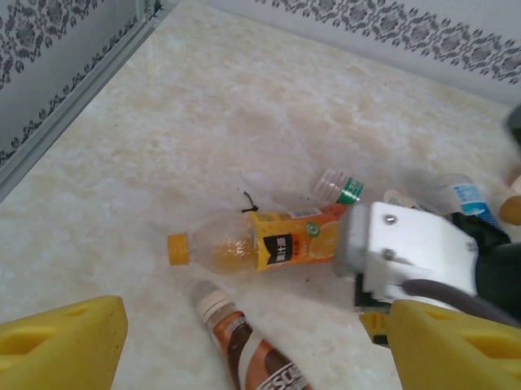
Query: In a top-to-bottom list of what's in the photo, would the yellow-capped orange juice bottle seen at <252, 244> be placed ahead of the brown-labelled coffee bottle seen at <244, 349>?
Result: Yes.
Query: If y increases upward from the bottom of the image, is the y of the brown-labelled coffee bottle seen at <244, 349> minus the y of the yellow-capped orange juice bottle seen at <252, 244> positive or negative?
Result: Negative.
